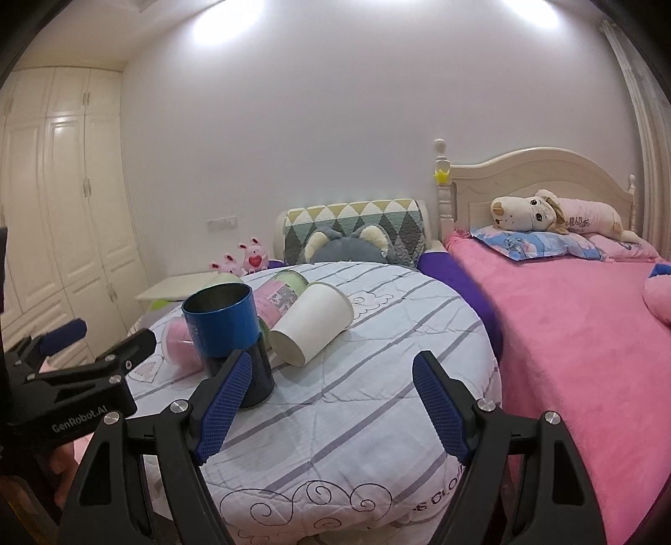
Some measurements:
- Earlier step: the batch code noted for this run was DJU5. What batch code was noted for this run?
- DJU5
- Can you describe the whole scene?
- A dark gripper with blue pads reaches towards a group of cups on a surface covered with a white striped quilt. Behind it is a bedroom with pale walls, a white wardrobe on the left and a bed with pink bedding on the right. Plush toys and pillows sit around the room.
- The surface at 180,190 is further than the surface at 380,182 by how much? Use m. A rough figure will do. Reply in plain English.
- Just about 0.21 meters.
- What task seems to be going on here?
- Probably picking up or stacking cups
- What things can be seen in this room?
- Cups, gripper, beds, plush toys, pillows, wardrobe, curtain
- How much is the distance from the white paper cup at 313,327 to the surface at 418,156? Use m. A rough figure will do. Reply in plain English.
- That's roughly 1.18 meters.
